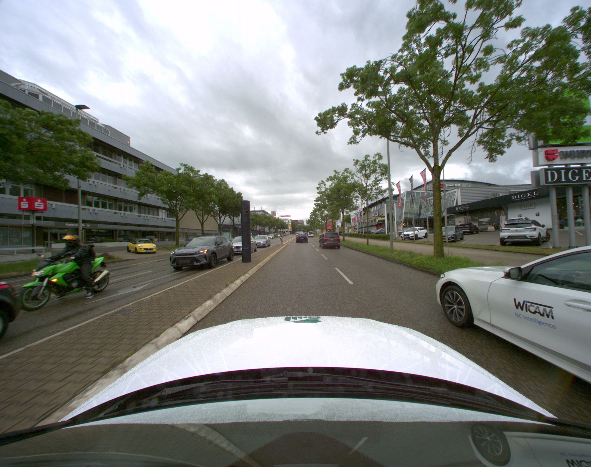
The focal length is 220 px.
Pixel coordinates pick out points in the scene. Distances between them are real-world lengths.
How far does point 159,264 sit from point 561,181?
2172 cm

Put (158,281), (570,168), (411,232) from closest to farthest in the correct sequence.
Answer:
1. (158,281)
2. (570,168)
3. (411,232)

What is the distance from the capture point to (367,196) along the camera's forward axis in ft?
71.2

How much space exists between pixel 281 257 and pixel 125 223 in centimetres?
3670

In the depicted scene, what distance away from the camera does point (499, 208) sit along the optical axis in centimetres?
2939

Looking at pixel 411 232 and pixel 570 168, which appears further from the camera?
pixel 411 232

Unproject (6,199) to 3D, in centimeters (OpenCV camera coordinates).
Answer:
(-3012, -330, 2269)

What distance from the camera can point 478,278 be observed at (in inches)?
125

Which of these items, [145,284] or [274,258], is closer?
[145,284]

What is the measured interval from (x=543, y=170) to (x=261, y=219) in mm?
65289

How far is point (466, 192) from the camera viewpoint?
39.3m

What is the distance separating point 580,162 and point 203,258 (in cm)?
1892

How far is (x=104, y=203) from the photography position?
35.5m

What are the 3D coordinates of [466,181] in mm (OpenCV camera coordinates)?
(53913, -16063, 71326)

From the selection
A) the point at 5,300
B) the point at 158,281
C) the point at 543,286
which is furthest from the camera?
the point at 158,281

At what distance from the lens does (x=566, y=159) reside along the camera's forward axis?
36.6 ft

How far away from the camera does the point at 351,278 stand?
285 inches

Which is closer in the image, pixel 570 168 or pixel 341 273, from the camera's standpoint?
pixel 341 273

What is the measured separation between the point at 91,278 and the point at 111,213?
124 feet

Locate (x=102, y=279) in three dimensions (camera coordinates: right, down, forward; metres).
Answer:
(-5.52, 1.29, 6.18)

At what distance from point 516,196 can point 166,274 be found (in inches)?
1361

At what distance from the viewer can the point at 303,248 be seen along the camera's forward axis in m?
21.4

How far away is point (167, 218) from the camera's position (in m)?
46.6
